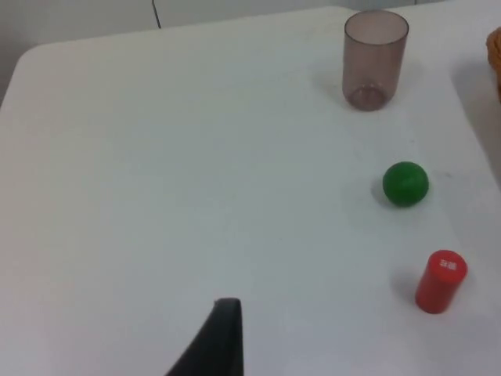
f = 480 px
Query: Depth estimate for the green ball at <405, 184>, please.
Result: roughly 46.8 centimeters
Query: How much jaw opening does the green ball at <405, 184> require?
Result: roughly 4.4 centimeters
